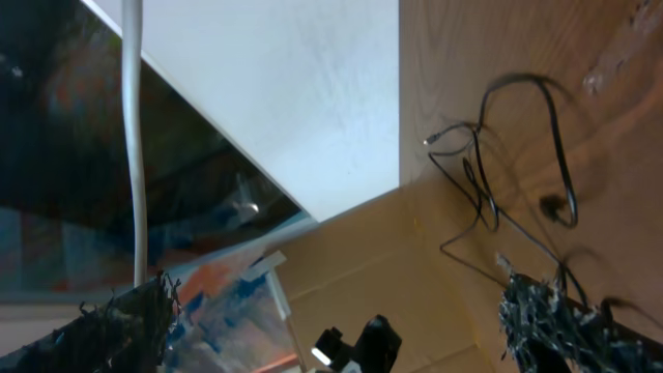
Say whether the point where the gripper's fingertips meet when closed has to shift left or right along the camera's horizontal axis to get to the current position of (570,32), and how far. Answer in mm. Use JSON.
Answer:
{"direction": "right", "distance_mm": 170}

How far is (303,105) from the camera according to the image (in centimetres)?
65.2

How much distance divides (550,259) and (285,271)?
1054 mm

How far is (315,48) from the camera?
53.4 cm

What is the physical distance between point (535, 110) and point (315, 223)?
3.631 feet

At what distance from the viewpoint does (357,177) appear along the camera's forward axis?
1088 mm

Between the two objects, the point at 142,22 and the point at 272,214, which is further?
the point at 272,214

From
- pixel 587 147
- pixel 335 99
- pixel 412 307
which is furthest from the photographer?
pixel 412 307

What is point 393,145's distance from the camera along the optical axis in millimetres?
976

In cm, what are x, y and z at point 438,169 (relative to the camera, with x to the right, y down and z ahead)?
(22.6, -3.2, 68.9)

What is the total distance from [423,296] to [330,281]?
0.340 m

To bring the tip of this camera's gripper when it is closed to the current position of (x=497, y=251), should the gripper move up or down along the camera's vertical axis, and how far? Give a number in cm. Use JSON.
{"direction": "down", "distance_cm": 7.7}

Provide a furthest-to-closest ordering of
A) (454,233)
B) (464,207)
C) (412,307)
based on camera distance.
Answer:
(412,307)
(454,233)
(464,207)

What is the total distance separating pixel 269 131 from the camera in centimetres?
69.0

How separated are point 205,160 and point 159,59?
0.376 metres

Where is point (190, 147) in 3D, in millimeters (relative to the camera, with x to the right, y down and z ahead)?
(-308, -83, 746)

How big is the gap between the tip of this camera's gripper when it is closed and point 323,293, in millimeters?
1235

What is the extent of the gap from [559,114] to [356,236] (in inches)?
42.09

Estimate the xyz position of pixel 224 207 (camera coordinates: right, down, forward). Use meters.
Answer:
(-0.321, 0.070, 1.037)

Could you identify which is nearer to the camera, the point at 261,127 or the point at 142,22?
the point at 142,22

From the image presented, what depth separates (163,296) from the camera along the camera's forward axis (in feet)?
0.304

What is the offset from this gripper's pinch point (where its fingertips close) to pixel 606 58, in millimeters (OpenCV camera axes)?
(181, -117, 121)

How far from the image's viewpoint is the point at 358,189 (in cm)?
119.3

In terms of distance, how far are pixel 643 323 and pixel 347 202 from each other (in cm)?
100.2

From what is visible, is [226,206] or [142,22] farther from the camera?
[226,206]

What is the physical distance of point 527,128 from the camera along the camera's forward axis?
13.12 inches

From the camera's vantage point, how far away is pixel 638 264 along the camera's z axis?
0.269 m
